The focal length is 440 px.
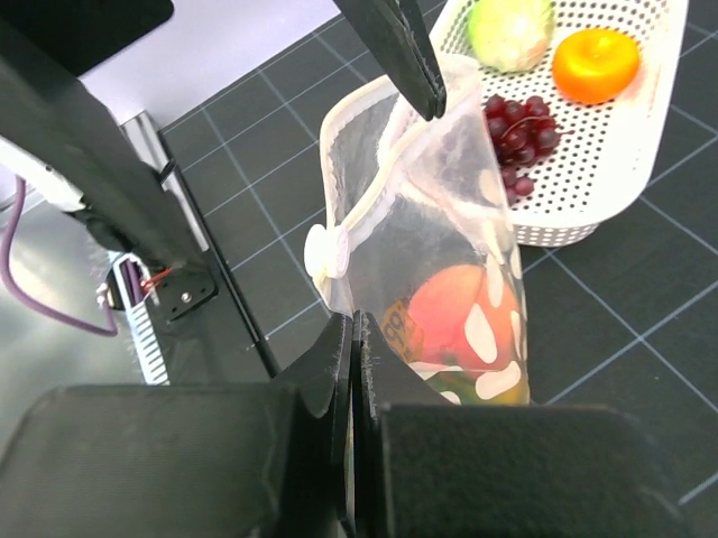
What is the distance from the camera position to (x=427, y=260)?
0.19 metres

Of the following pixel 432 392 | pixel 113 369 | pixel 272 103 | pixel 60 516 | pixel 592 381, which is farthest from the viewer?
pixel 272 103

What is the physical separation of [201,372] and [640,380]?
41.9 cm

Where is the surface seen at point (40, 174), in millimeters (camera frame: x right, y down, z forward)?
(-286, -84, 389)

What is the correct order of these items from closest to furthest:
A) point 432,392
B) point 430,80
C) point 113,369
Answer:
point 432,392 → point 430,80 → point 113,369

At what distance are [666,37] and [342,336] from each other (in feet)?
1.58

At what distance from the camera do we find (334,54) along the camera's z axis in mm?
666

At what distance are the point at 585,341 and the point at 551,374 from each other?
0.04 m

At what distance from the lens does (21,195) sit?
0.41m

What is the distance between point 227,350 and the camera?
1.564 feet

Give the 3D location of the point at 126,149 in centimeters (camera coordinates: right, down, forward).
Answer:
(-7.1, -3.6, 13.2)

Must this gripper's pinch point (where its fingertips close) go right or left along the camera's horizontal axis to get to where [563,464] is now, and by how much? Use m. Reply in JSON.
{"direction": "right", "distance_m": 0.017}

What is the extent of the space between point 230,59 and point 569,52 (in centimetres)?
52.4

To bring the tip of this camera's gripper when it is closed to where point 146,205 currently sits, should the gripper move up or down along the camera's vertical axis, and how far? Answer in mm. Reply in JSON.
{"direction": "up", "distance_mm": 34}

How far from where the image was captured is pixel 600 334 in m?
0.39

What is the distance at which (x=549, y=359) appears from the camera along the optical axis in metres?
0.39

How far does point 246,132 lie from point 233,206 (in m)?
0.13

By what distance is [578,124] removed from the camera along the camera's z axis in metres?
0.49

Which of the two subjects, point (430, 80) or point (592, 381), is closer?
point (430, 80)

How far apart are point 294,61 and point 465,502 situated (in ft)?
2.45

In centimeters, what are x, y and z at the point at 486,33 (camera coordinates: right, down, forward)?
(14.3, -26.9, 49.7)

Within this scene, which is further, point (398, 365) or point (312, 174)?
point (312, 174)

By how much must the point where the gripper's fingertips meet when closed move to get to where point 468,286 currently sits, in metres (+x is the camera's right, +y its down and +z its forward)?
(0.055, -0.009, 0.065)

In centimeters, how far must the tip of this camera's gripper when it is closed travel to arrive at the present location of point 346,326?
2.4

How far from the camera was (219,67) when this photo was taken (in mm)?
728

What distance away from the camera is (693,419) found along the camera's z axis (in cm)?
34.0

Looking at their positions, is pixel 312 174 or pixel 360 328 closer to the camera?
pixel 360 328
